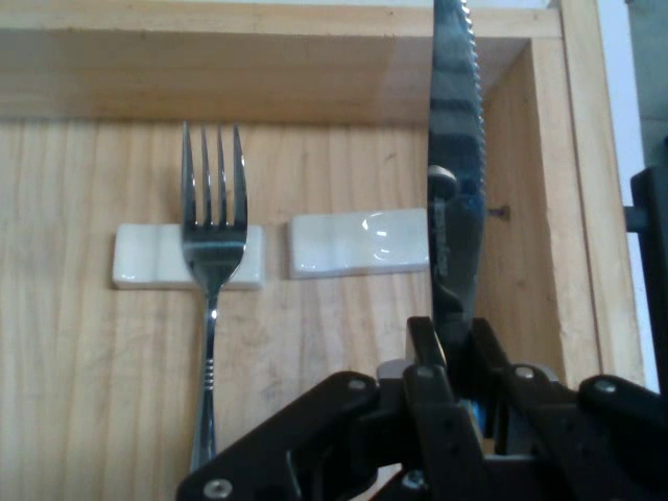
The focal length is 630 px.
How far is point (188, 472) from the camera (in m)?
0.311
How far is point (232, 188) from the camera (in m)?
0.331
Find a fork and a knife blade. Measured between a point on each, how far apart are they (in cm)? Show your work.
Fork: pixel (214, 239), depth ≈ 31.6 cm
Knife blade: pixel (457, 156), depth ≈ 17.1 cm
Difference in the image plane ≈ 9.6 cm
Depth difference = 31.6 - 17.1 = 14.5 cm
Straight-line distance = √(difference in the image plane² + depth difference²) = √(9.6² + 14.5²) = 17.4 cm
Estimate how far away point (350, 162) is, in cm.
35.5
